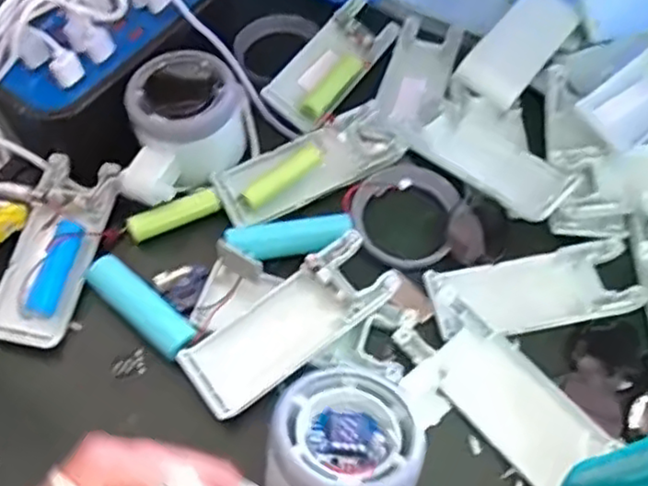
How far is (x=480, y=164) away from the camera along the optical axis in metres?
0.38

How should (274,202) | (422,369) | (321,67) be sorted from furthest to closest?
1. (321,67)
2. (274,202)
3. (422,369)

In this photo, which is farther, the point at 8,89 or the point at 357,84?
the point at 357,84

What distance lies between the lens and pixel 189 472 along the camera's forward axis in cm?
22.6

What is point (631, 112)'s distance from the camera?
1.227ft

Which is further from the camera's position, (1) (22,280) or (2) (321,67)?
(2) (321,67)

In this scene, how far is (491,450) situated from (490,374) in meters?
0.03

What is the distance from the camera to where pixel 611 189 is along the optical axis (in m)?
0.36

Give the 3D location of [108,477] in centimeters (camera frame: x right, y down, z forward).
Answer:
(-7.3, 7.9, 22.8)

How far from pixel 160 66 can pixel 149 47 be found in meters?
0.01

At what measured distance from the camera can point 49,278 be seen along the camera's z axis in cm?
34.0

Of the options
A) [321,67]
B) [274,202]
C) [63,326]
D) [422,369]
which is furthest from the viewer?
[321,67]

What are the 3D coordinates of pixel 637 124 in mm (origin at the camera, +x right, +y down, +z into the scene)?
(171, -65, 371)

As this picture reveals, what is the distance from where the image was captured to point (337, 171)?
38.6 centimetres

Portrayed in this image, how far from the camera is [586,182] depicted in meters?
0.36

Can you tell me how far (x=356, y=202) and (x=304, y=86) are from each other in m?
0.09

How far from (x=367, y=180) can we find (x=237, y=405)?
0.462 feet

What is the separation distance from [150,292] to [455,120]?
0.19 meters

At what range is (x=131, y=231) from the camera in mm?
362

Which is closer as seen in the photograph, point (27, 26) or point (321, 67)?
point (27, 26)

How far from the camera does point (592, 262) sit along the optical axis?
0.35 meters

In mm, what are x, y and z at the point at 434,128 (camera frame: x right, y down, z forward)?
(63, -65, 386)

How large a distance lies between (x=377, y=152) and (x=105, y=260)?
15.9 centimetres
